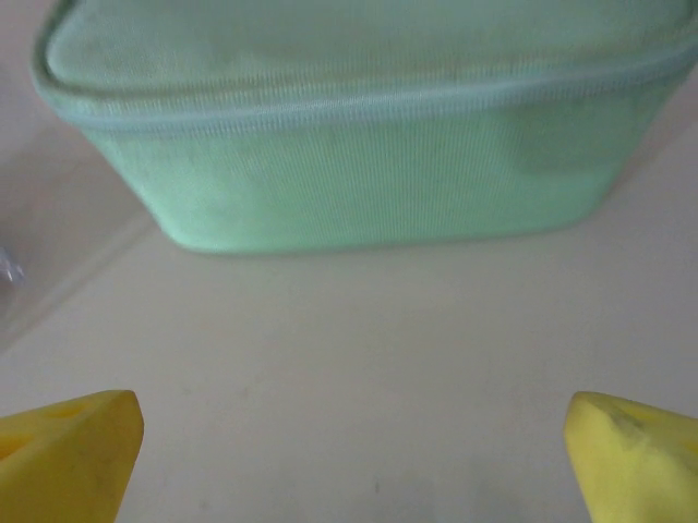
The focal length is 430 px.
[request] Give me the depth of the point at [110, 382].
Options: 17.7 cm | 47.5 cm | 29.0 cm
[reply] 17.7 cm
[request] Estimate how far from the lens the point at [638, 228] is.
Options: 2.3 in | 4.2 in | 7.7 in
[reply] 7.7 in
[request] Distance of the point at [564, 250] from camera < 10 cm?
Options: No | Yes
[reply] No
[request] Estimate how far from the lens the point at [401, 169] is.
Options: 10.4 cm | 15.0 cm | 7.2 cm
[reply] 15.0 cm
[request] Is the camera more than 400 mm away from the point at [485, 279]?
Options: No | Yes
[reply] No
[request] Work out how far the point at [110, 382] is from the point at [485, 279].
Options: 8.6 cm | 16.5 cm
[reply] 16.5 cm
